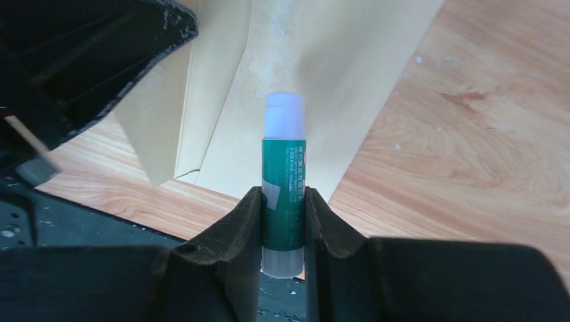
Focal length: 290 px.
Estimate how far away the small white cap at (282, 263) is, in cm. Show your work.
Physical span ≈ 1.1 cm
Endpoints: (282, 252), (282, 278)
Span in the image = 278 − 252 = 26 px
Distance = focal length × physical span / span in the image = 290 × 1.1 / 26 = 12.3 cm
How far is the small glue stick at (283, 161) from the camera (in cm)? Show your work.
Physical span ≈ 7.8 cm
Endpoints: (282, 278), (284, 92)
Span in the image = √((284 − 282)² + (278 − 92)²) = 186 px
Distance = focal length × physical span / span in the image = 290 × 7.8 / 186 = 12.2 cm
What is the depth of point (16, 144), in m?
0.08
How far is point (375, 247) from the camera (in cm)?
3.8
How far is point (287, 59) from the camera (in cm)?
15.4
